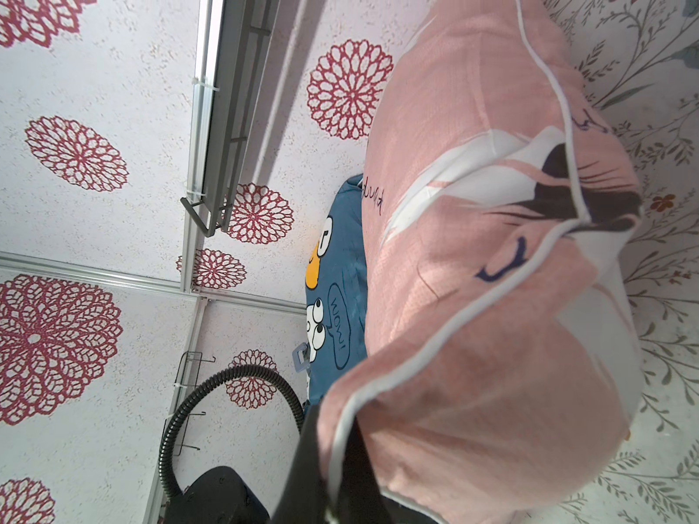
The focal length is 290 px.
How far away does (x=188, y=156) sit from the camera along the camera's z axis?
63.1 centimetres

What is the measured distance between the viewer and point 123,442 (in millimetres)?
708

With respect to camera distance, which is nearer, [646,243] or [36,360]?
[646,243]

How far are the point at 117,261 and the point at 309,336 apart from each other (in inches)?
25.45

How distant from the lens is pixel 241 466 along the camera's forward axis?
31.12 inches

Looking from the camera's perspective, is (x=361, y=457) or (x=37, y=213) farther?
(x=37, y=213)

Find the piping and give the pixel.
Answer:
(450,326)

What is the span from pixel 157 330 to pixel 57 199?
42.1 cm

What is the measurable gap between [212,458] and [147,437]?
172mm

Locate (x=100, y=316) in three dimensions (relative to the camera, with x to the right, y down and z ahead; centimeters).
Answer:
(-75.4, 15.3, 83.9)

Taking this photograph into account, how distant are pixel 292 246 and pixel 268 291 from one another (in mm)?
249

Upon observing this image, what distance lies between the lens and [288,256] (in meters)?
0.921

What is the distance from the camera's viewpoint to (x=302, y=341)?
1.074 m

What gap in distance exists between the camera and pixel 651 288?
0.866 feet

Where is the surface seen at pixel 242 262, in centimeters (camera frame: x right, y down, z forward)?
(-34.4, 0.0, 91.9)

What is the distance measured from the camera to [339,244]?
2.187 ft

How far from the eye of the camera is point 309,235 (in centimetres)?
85.9

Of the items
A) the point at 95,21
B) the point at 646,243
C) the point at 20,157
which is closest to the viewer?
the point at 646,243
